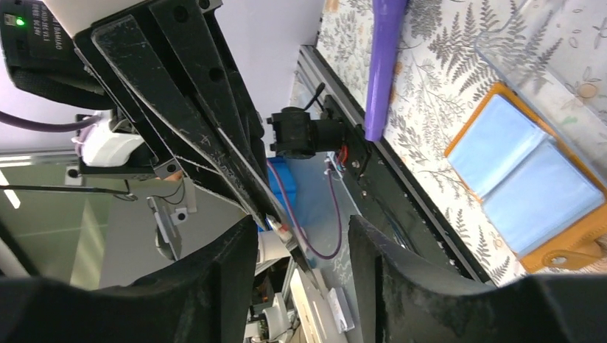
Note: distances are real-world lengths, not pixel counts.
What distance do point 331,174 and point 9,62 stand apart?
0.56 m

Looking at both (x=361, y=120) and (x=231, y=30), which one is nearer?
(x=361, y=120)

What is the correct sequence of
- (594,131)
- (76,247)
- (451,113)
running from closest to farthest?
(594,131) → (451,113) → (76,247)

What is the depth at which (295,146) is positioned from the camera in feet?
1.81

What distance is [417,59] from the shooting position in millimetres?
423

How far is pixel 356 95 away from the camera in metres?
0.58

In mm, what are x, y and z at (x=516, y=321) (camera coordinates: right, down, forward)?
(24, 17, 35)

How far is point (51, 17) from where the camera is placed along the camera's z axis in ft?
0.66

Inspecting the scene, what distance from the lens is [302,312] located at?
78.4 cm

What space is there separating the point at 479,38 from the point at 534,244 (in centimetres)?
21.3

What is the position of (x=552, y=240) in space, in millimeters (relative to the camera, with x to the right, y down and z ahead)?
(212, 59, 266)

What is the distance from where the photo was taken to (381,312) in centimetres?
8.2

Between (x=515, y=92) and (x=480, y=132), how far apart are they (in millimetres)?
48

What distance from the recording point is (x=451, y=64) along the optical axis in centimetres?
37.1

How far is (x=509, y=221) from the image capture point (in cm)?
30.1

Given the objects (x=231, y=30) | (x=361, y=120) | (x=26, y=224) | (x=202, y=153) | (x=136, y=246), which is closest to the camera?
(x=202, y=153)

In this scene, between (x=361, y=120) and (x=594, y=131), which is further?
(x=361, y=120)

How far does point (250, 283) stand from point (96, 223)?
4.21 meters

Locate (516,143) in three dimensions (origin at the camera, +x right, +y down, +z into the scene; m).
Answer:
(0.198, -0.026, 0.295)

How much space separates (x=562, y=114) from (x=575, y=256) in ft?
0.38

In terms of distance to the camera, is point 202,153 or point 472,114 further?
point 472,114

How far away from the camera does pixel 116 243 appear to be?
2.58m

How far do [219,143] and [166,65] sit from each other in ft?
0.16
